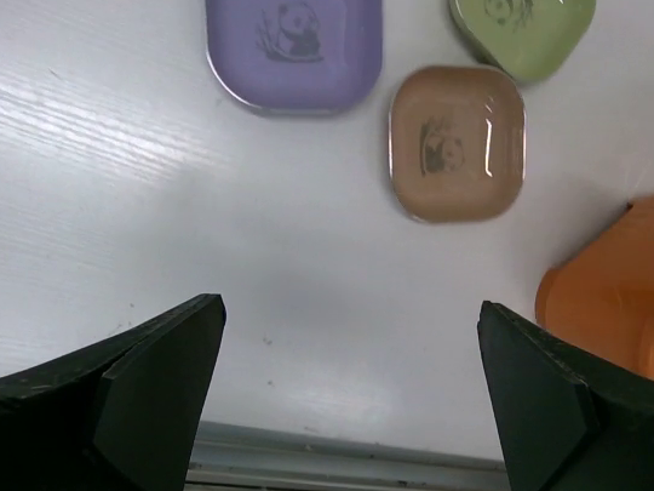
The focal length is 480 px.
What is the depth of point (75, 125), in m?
0.355
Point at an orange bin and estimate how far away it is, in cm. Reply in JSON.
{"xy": [624, 302], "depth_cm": 41.7}
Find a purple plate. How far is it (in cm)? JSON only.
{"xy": [296, 26], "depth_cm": 40.0}
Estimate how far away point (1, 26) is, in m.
0.330
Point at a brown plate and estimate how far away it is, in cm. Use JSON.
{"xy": [457, 123], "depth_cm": 46.8}
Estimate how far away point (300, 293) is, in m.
0.438
